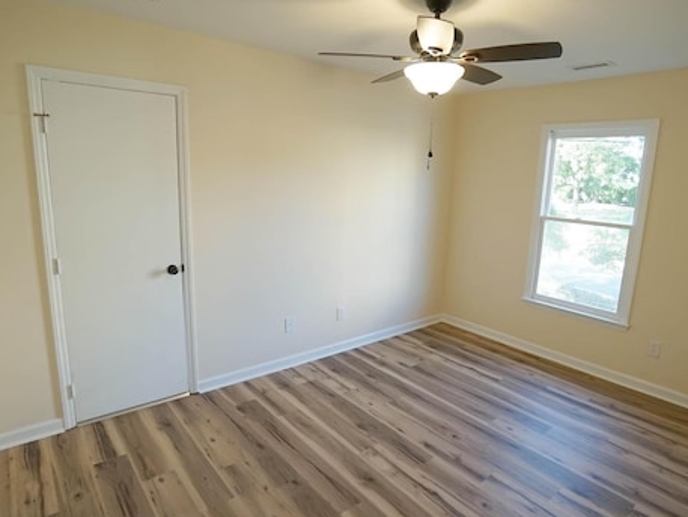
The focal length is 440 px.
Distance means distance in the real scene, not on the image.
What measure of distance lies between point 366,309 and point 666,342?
2.49 metres

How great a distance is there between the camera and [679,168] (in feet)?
10.3

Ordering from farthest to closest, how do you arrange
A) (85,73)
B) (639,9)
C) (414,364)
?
(414,364), (85,73), (639,9)

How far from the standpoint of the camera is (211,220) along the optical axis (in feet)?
10.4

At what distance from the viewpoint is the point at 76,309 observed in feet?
9.02

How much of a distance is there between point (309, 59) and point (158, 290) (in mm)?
2050

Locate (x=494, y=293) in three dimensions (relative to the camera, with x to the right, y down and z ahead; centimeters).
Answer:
(155, 35, 446)

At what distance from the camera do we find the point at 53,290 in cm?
265

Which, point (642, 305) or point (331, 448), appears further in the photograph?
point (642, 305)

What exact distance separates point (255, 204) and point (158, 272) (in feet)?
2.76

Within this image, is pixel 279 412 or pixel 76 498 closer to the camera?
pixel 76 498

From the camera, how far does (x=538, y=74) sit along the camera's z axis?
3.45 m

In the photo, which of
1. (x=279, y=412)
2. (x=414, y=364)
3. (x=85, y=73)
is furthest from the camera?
(x=414, y=364)

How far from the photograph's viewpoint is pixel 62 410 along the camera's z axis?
279 centimetres

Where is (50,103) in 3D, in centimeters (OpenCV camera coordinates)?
(-163, -86, 248)

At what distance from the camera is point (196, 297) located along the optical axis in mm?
3206

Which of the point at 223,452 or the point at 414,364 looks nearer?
the point at 223,452

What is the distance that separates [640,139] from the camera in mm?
3337

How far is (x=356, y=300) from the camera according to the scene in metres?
4.19

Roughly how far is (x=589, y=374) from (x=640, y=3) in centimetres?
293

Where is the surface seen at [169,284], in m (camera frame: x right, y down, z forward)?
(-1.20, 0.18, 3.07)

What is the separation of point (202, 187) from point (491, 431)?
8.46ft

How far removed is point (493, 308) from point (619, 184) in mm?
1654
